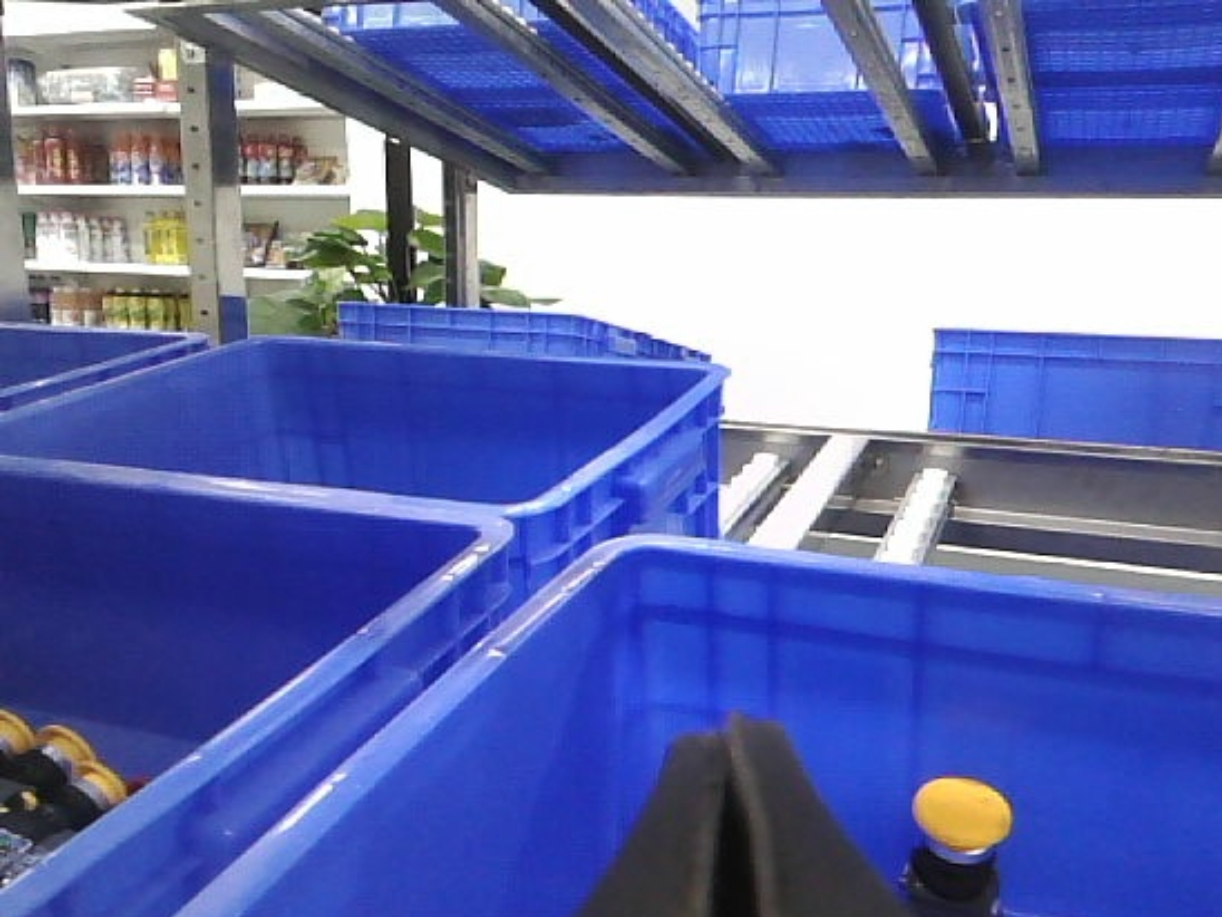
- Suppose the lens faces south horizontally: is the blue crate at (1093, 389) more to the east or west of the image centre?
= west
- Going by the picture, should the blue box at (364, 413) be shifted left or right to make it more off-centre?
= left
